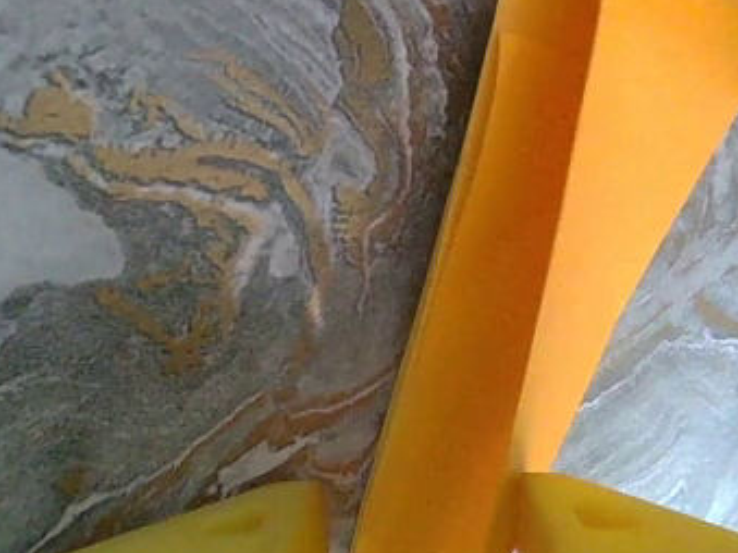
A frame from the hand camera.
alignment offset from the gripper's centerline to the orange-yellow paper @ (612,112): right 0.025 m, up 0.035 m
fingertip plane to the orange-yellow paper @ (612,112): 0.034 m
